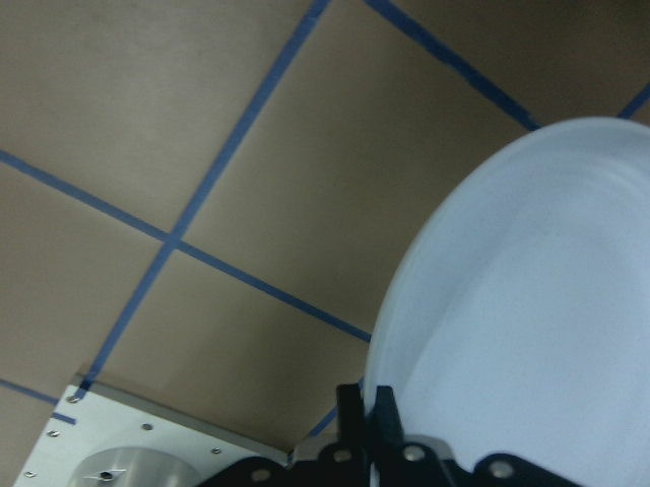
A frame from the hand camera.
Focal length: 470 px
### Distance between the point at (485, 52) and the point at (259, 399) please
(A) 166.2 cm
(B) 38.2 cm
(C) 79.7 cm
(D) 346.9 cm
B

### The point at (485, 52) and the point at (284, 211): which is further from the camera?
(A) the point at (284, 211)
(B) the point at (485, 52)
A

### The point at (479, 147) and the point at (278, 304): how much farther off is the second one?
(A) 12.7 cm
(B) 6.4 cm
B

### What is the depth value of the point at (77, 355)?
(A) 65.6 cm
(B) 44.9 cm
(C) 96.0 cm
B

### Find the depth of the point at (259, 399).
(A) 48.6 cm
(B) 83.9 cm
A

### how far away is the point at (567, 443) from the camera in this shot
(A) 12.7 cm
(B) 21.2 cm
B

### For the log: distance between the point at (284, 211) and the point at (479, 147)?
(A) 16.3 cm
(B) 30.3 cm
A

